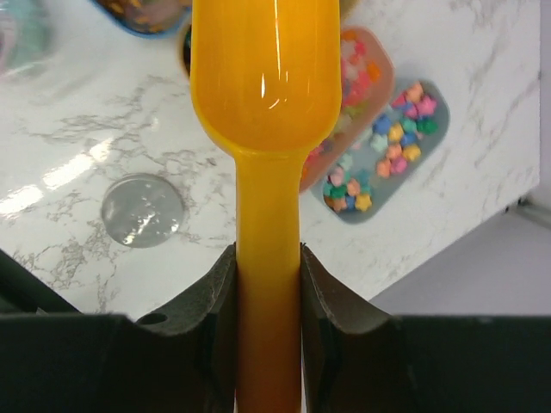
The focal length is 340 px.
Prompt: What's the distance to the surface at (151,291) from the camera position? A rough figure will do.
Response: 17 inches.

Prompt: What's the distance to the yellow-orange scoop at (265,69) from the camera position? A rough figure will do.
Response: 4 inches.

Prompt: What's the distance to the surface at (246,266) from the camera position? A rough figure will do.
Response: 4 inches.

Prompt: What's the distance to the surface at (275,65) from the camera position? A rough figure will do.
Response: 4 inches.

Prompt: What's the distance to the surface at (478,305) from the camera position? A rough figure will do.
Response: 22 inches.

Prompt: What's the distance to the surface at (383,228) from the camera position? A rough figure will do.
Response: 20 inches.

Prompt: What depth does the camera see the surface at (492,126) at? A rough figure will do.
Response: 20 inches.

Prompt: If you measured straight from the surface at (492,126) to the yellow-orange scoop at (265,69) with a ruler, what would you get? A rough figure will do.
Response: 21 inches.

